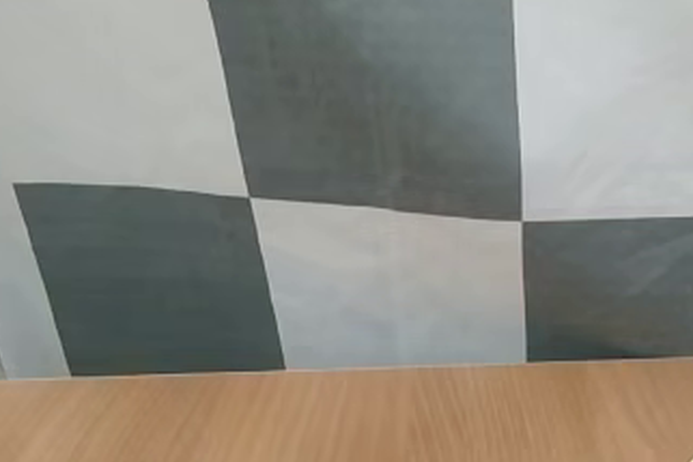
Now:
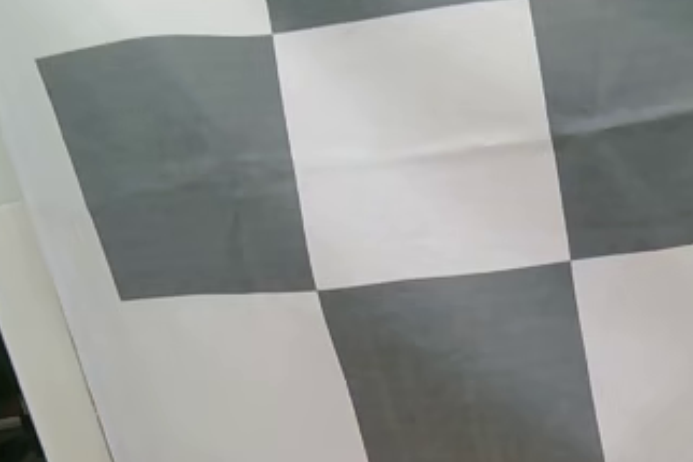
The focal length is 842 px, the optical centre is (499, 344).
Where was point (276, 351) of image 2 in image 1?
out of view
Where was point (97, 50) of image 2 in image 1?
out of view
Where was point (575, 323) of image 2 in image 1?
out of view
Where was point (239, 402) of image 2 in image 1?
[78, 43]
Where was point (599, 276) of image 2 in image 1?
out of view
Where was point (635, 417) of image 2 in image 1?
[563, 112]
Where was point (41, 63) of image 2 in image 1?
out of view
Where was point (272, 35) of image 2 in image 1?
out of view
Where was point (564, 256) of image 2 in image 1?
out of view
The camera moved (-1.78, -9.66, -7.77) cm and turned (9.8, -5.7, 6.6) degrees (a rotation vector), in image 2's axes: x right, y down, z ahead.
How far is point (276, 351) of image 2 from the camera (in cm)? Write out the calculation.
Same point in image 1: out of view, so can't triangulate
Depth ≈ 54.3 cm
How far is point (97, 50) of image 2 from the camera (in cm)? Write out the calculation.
Same point in image 1: out of view, so can't triangulate
Depth ≈ 50.7 cm
